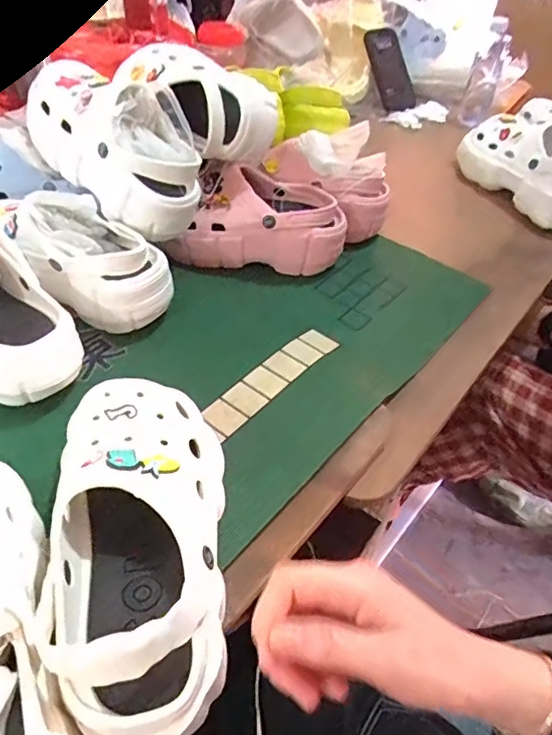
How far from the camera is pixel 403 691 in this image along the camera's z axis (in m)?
0.26

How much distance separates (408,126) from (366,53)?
16.5cm

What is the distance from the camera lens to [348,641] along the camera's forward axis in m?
0.26

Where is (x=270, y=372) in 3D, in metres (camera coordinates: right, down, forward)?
(-0.006, 0.006, 0.550)

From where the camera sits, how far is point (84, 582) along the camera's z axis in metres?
0.34

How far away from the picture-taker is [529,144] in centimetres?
78.3

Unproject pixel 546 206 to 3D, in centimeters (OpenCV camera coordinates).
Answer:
(39.2, -23.3, 77.1)

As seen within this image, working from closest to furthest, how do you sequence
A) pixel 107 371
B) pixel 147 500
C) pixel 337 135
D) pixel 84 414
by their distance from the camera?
pixel 147 500 → pixel 84 414 → pixel 107 371 → pixel 337 135

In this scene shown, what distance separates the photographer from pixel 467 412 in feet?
2.68

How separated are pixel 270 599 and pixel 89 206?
45.7cm

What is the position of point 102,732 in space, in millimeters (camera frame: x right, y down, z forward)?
(-93, 196, 285)

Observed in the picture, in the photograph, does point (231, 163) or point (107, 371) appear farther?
point (231, 163)

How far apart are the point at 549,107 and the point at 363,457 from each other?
28.39 inches

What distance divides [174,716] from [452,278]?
0.57 m

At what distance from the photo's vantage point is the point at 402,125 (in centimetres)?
101.6

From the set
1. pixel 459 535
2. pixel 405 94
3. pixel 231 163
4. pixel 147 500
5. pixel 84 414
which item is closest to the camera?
pixel 147 500

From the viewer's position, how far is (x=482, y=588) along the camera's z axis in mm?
1045

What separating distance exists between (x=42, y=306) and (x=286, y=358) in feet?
0.81

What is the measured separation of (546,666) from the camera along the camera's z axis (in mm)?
290

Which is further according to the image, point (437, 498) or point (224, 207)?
point (437, 498)

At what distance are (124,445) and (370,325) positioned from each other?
14.00 inches

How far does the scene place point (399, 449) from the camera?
1.688 feet

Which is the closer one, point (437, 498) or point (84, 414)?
point (84, 414)
